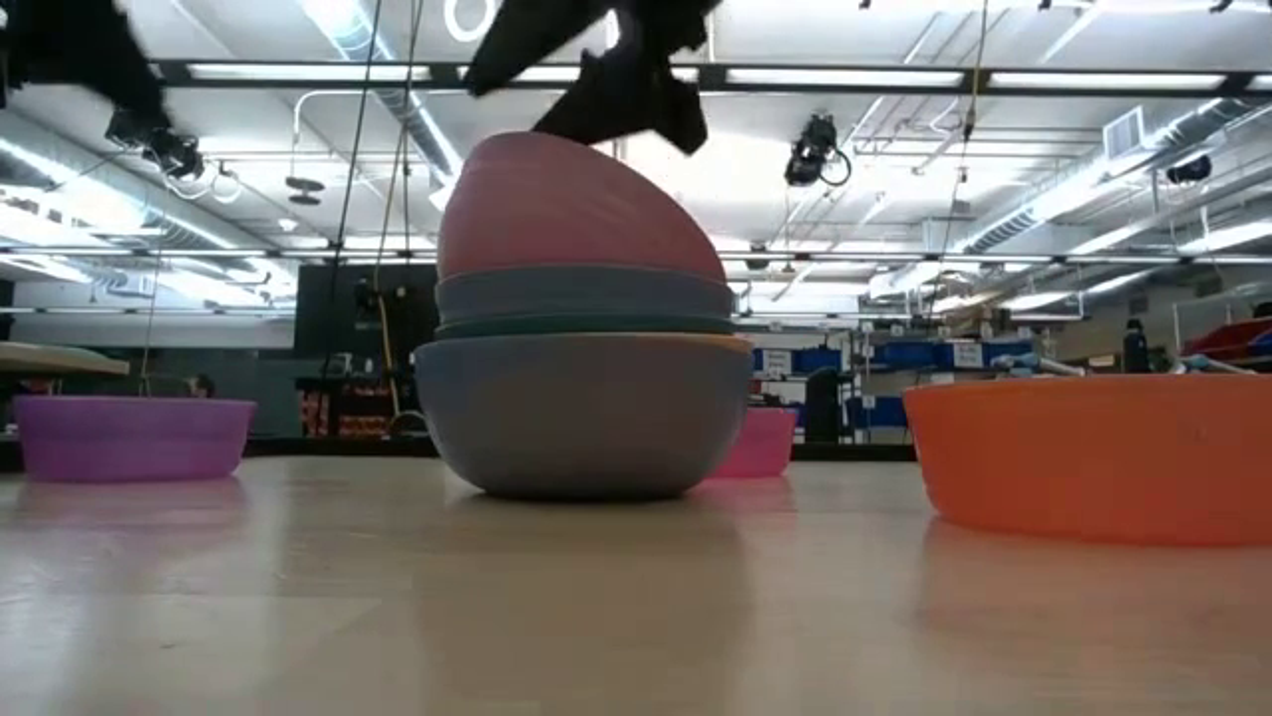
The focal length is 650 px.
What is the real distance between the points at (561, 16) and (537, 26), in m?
0.01
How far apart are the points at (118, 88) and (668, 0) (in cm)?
33.7
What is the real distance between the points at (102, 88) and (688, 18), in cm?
35.3
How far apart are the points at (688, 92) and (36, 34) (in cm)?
38.2
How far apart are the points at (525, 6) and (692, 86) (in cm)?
10.9
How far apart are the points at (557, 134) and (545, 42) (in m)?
0.06
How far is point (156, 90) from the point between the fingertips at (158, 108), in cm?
2.4
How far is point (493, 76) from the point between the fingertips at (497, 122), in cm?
3.1
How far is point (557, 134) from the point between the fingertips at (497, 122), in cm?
3.2
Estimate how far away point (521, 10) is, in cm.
27.1
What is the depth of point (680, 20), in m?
0.30
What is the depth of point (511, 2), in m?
0.27
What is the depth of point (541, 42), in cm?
26.8
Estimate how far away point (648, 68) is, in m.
0.33
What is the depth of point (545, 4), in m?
0.27
